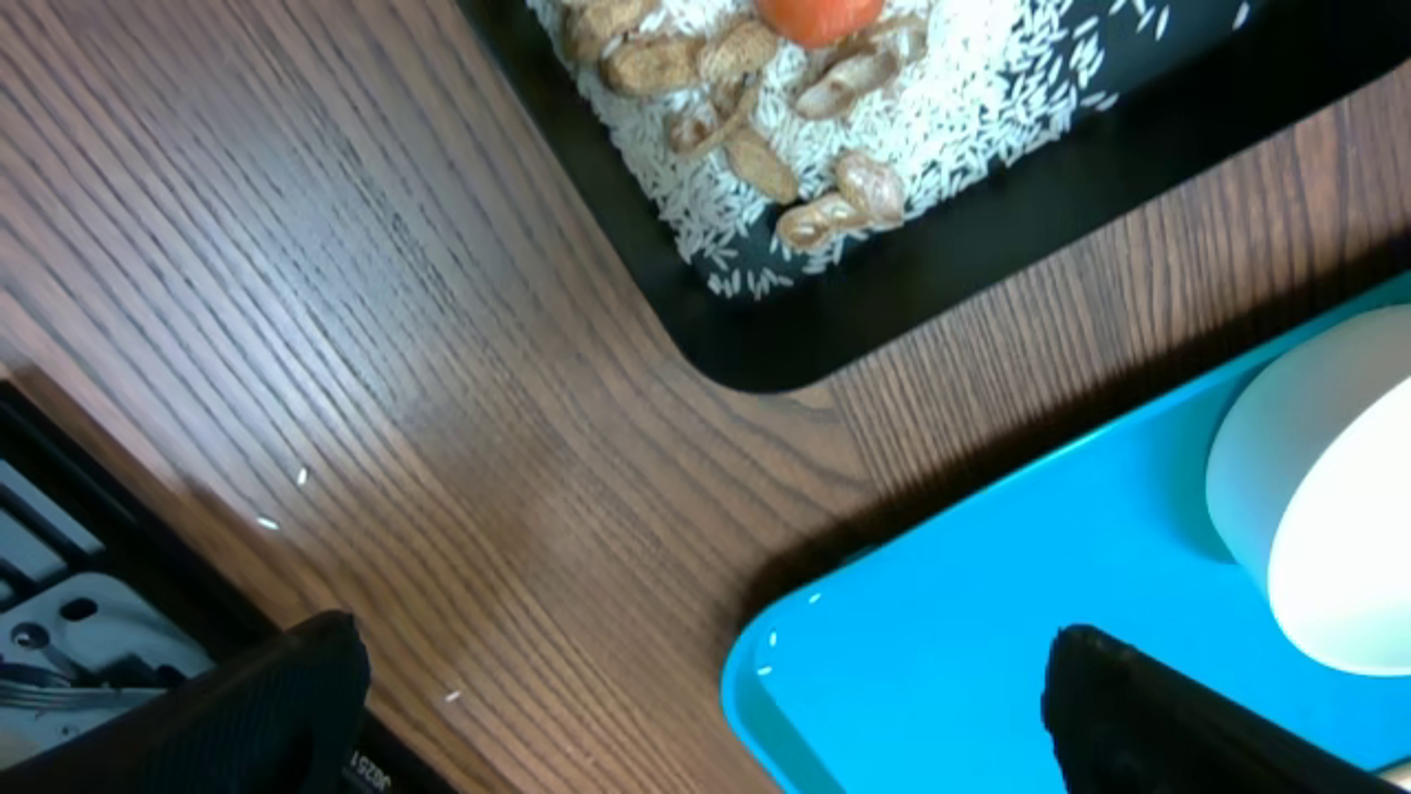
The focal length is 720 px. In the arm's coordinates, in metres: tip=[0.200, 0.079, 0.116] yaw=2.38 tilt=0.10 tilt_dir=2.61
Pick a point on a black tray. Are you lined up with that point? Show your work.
Black tray: pixel (1251, 80)
Going straight down, the gripper lands at: (666, 336)
Error right in the picture ~ 0.140 m
Error up in the picture ~ 0.070 m
Picture right, in the arm's axes = (cos(yaw), sin(yaw)) = (cos(2.38), sin(2.38)) = (-0.724, 0.690)
Picture up, in the arm's axes = (-sin(yaw), cos(yaw)) = (-0.690, -0.724)
Move = error right * picture right + error up * picture up = 0.140 * (-0.724, 0.690) + 0.070 * (-0.690, -0.724) = (-0.150, 0.046) m
New position = tip + move = (0.200, 0.079) + (-0.150, 0.046) = (0.050, 0.125) m
Length of the move = sqrt((-0.150)**2 + 0.046**2) = 0.157 m
Lined up (within 0.02 m)? 0.157 >= 0.02, so no
